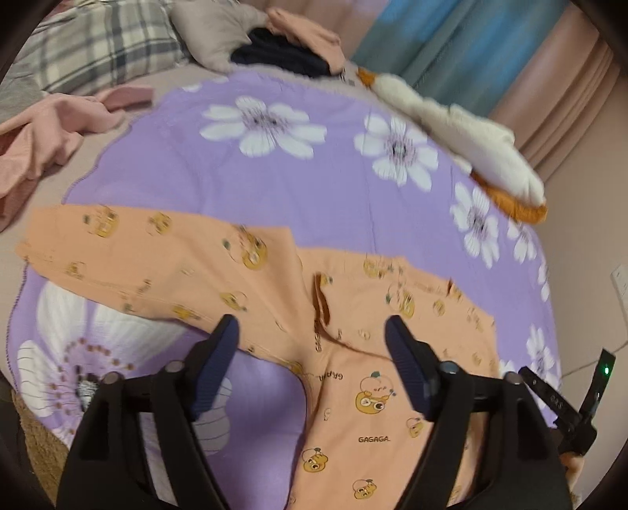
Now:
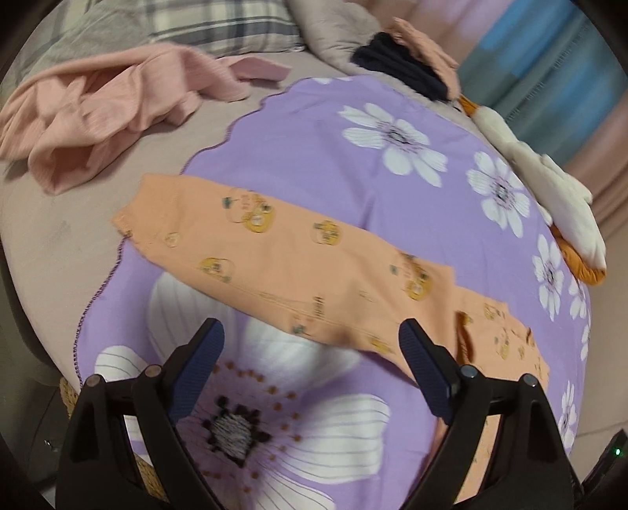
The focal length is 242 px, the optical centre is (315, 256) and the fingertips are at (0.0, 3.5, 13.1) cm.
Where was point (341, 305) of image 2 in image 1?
[164, 283]
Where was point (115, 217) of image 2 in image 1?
[17, 248]
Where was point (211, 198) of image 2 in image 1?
[76, 218]
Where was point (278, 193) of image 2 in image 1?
[126, 202]
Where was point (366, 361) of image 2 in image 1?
[190, 332]
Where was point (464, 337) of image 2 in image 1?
[322, 299]
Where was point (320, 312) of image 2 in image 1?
[142, 291]
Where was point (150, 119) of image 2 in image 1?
[40, 166]
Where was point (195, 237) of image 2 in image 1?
[64, 250]
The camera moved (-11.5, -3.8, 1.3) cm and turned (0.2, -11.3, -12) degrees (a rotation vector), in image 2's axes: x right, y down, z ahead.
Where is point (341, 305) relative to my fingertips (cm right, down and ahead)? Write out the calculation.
In image 1: (164, 283)
Lens distortion: too large to triangulate
Estimated depth ≈ 18.5 cm
Right of the camera = (x − centre x) × depth ÷ focal length = (341 − 315) × 18.5 ÷ 242 = 2.0 cm
Down from the camera = (y − centre y) × depth ÷ focal length = (305 − 256) × 18.5 ÷ 242 = 3.7 cm
From the fingertips = (right, down, depth) − fingertips = (2.0, 3.7, 18.5) − (0.0, 3.5, 13.1) = (2.0, 0.2, 5.4) cm
Would closing now pinch that exact spot? no
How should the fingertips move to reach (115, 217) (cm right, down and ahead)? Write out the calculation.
In image 1: (17, 248)
Lens distortion: too large to triangulate
Estimated depth ≈ 14.2 cm
Right of the camera ≈ -15.9 cm
Down from the camera ≈ -3.1 cm
From the fingertips = (right, down, depth) − fingertips = (-15.9, -3.1, 14.2) − (0.0, 3.5, 13.1) = (-15.9, -6.6, 1.1) cm
Would closing now pinch that exact spot? no
